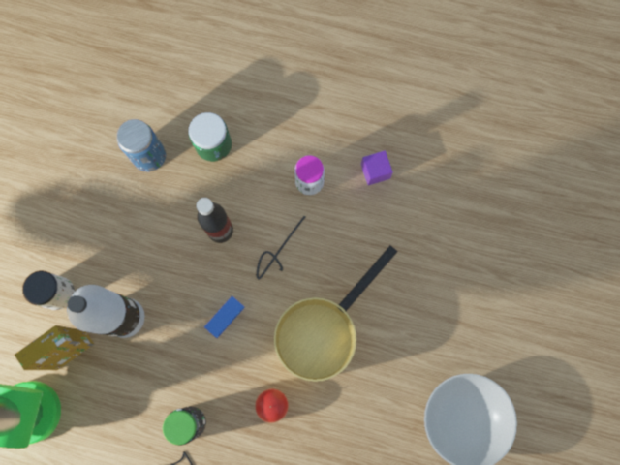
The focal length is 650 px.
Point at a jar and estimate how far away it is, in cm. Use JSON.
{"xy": [184, 425], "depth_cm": 128.4}
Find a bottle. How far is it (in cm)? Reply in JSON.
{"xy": [214, 221], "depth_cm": 132.7}
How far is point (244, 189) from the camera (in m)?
1.513
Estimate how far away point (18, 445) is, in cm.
127.3
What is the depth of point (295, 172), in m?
1.430
